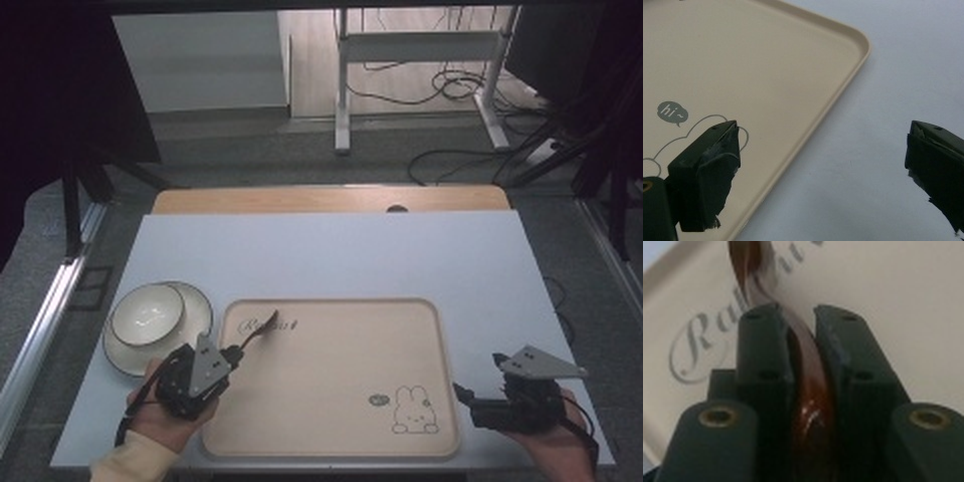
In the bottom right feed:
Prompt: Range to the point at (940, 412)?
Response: 8.2 centimetres

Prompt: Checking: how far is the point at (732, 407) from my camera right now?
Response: 8.0 centimetres

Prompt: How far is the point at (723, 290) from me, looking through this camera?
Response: 23.0 centimetres

